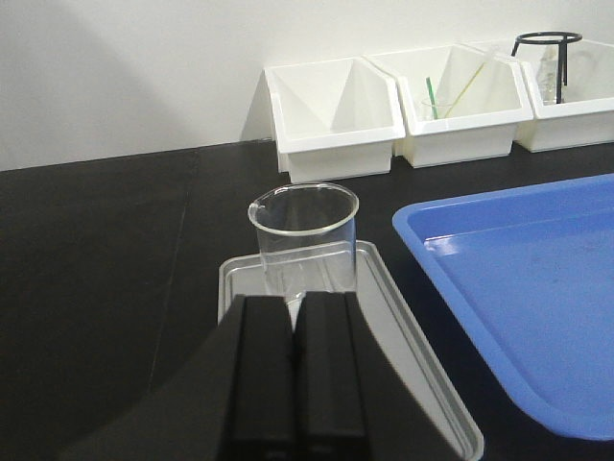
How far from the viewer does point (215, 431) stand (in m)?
0.066

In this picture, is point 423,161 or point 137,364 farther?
point 423,161

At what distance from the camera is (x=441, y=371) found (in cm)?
30.5

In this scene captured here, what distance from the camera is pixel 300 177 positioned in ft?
1.978

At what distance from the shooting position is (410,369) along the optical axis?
0.317 meters

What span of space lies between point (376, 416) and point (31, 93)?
2.604ft

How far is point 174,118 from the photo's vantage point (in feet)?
2.500

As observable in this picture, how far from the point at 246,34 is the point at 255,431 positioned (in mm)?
715

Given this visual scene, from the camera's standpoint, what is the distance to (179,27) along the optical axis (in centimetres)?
70.4

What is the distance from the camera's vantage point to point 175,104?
2.467 ft

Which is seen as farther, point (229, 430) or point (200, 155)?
point (200, 155)

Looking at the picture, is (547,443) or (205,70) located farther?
(205,70)

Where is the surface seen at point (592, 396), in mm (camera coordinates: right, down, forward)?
(175, 109, 288)

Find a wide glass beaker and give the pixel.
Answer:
[305, 235]

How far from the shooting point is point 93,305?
16.55 inches

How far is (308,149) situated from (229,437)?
50.4 cm

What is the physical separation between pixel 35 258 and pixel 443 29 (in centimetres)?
65.4

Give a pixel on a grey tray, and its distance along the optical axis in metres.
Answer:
(409, 336), 0.343 metres

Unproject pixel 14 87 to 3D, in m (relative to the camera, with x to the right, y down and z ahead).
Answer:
(-0.423, -0.187, 0.712)
